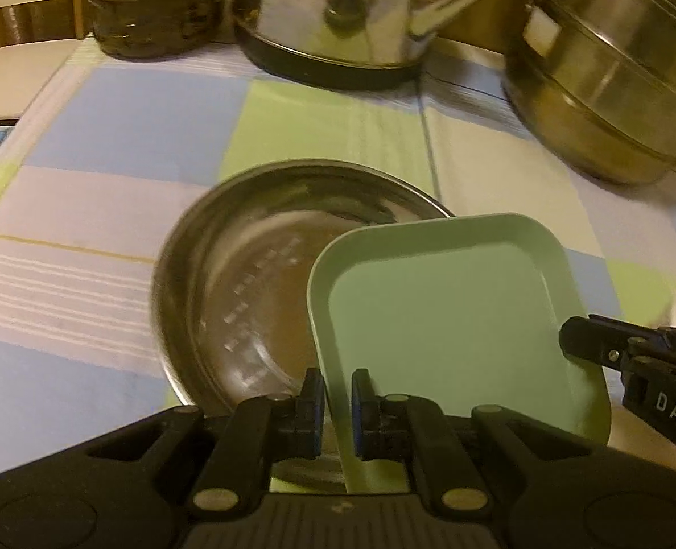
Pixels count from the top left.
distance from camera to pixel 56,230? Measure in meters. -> 0.252
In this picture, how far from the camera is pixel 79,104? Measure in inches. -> 12.7
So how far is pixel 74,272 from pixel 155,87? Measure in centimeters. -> 20.8
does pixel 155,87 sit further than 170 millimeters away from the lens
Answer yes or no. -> Yes
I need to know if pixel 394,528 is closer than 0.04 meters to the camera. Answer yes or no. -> No
